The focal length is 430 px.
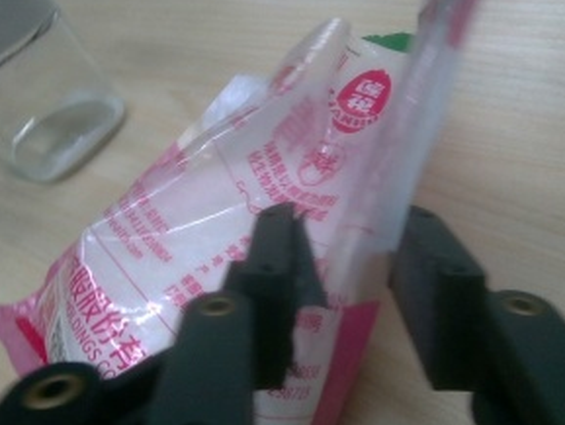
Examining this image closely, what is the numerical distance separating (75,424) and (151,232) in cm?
10.0

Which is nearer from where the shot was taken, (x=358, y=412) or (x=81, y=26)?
(x=358, y=412)

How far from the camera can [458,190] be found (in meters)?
0.175

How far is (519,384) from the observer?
54mm

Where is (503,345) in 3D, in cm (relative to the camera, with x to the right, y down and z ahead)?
(3.2, 1.9, 6.0)

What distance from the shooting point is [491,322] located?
0.210ft

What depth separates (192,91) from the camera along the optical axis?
26.7 centimetres

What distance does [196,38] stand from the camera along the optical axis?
1.006 ft

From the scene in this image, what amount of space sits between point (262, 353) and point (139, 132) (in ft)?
0.684

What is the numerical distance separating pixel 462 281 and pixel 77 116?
0.756 feet

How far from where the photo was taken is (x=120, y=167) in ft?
0.789

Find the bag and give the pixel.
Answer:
(214,237)

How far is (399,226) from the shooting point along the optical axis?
9.0cm

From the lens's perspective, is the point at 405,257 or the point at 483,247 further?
the point at 483,247

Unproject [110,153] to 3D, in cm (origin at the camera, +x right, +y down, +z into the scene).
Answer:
(-9.9, -3.4, 25.0)

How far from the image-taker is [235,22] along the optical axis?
306 mm
